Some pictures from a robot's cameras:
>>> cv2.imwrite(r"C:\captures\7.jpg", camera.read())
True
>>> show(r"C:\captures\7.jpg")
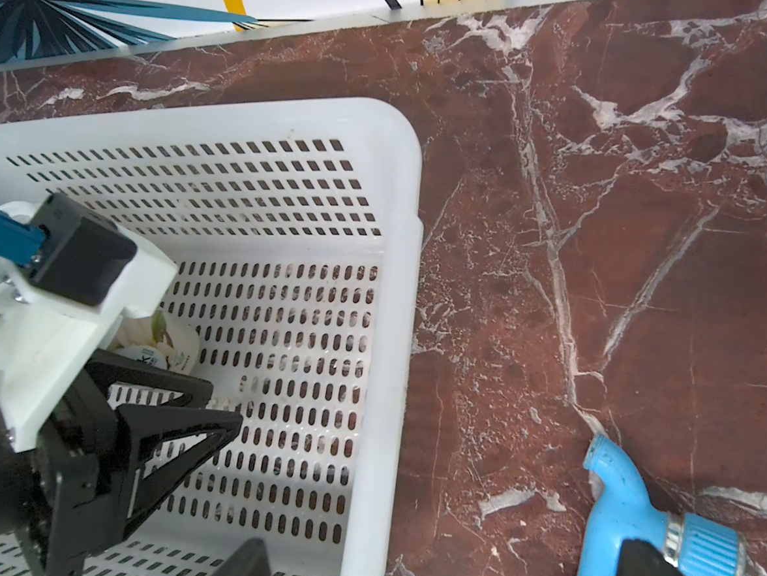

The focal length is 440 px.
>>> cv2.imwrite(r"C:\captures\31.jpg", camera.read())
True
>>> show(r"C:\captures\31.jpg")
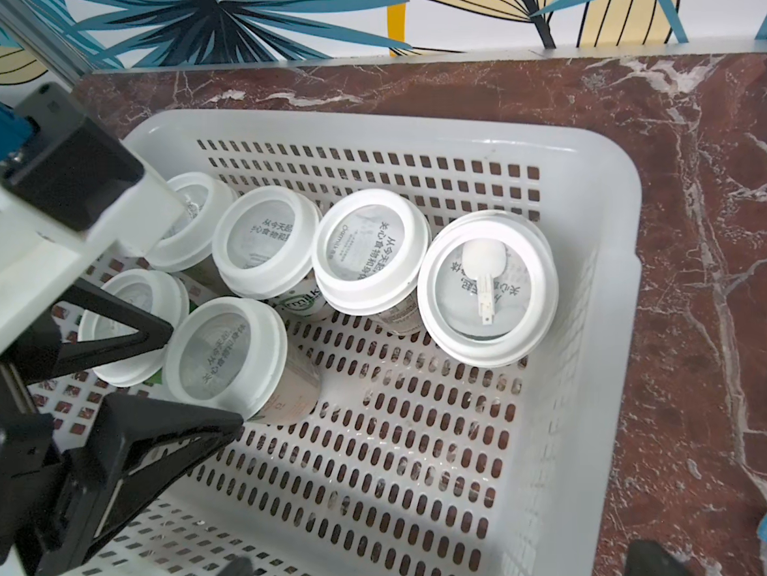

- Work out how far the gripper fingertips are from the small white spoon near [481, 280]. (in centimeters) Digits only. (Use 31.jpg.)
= 15.0
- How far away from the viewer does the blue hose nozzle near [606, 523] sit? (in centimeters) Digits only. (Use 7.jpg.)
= 22.5
